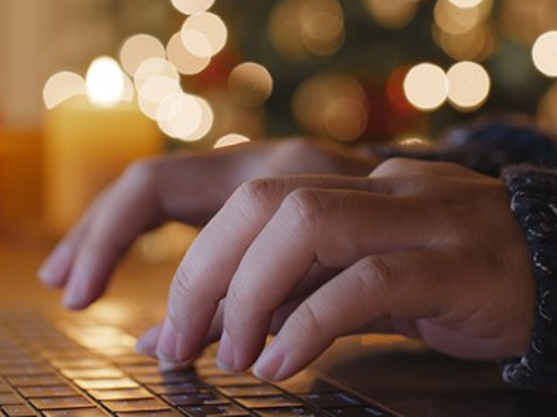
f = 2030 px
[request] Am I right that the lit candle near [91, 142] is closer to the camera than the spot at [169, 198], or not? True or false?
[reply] false
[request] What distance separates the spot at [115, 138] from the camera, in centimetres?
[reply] approx. 111.4cm
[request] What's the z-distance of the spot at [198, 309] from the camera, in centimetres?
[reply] approx. 63.4cm
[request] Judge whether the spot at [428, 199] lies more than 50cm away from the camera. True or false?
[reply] true
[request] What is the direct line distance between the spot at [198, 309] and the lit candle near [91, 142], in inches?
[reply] approx. 18.7in
